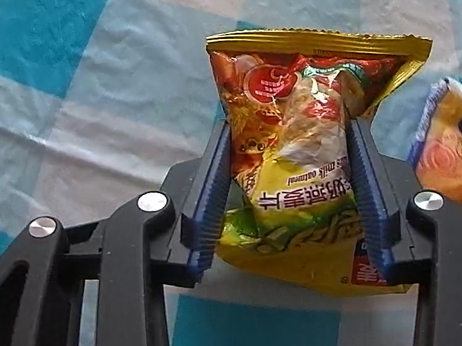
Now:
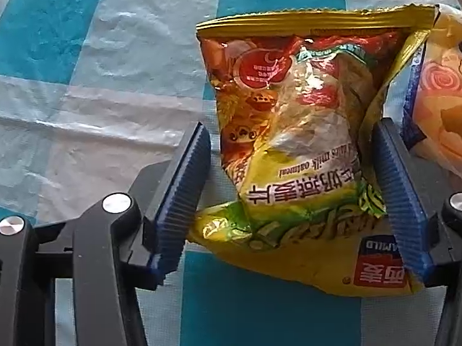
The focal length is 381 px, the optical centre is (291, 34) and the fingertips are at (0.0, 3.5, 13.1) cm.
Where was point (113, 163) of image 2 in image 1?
[109, 196]
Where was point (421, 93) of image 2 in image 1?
[421, 170]
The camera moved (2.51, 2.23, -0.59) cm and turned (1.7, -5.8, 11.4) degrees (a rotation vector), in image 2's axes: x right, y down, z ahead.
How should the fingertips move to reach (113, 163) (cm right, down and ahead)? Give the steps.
Same point in image 1: (109, 196)
Lens distortion: large, but it has little effect on this depth
With the camera's turn undone = (109, 196) rotated by (-1.7, 5.8, -11.4) degrees = (187, 232)
Disparity in x = 187 - 113 = 74 px
Pixels from centre = 187 - 291 = -104 px
Depth = (focal length · move right - pixels from centre · move ahead) / disparity = (381 · 2.51 - (-104) · (-0.59)) / 74 = (956.31 - 61.36) / 74 = 894.95 / 74 = 12.1 cm
Right of the camera ≈ -6.4 cm
Down from the camera ≈ 4.7 cm
From the fingertips = (right, down, depth) - fingertips = (-6.4, 4.7, 12.1) - (0.0, 3.5, 13.1) = (-6.4, 1.2, -1.0) cm
Between the fingers? no
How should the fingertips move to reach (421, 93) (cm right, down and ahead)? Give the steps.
Same point in image 1: (421, 170)
Lens distortion: too large to triangulate
Depth by eye ≈ 13.2 cm
Right of the camera ≈ 4.8 cm
Down from the camera ≈ 2.2 cm
From the fingertips = (right, down, depth) - fingertips = (4.8, 2.2, 13.2) - (0.0, 3.5, 13.1) = (4.8, -1.3, 0.1) cm
Between the fingers? maybe
